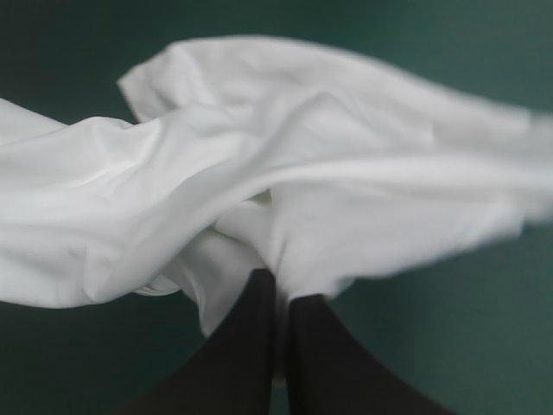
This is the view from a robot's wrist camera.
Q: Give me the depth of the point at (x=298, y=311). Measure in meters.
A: The point at (x=298, y=311) sits about 0.094 meters away.
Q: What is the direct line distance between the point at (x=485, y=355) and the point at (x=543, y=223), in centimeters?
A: Straight line: 10.0 centimeters.
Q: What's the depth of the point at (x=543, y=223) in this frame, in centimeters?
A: Roughly 29.7 centimeters.
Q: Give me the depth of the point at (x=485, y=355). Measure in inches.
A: Its depth is about 11.8 inches.
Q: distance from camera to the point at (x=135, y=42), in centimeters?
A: Roughly 37.5 centimeters.
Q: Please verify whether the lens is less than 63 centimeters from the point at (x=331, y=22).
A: yes
